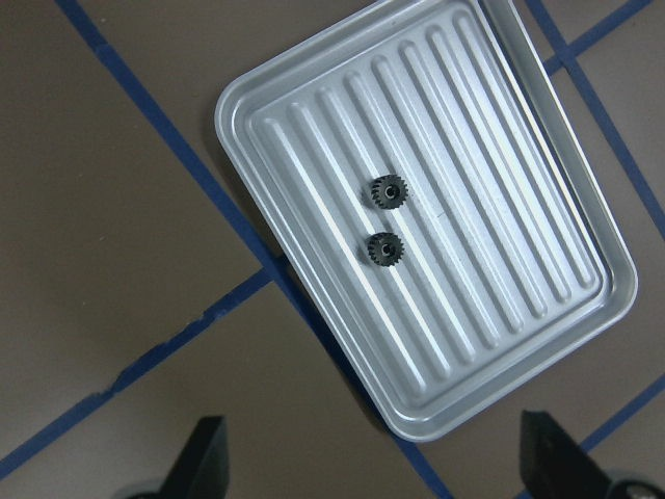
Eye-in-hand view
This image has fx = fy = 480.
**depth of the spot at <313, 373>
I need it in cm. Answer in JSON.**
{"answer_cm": 31.4}

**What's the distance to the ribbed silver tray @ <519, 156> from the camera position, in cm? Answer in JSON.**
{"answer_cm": 31.8}

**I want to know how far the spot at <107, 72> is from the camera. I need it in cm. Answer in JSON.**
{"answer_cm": 27.8}

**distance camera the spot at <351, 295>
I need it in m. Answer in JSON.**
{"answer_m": 0.311}

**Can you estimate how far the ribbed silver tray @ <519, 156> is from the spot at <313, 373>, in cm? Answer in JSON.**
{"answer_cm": 19.6}

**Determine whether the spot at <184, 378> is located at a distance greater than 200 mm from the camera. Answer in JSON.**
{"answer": true}

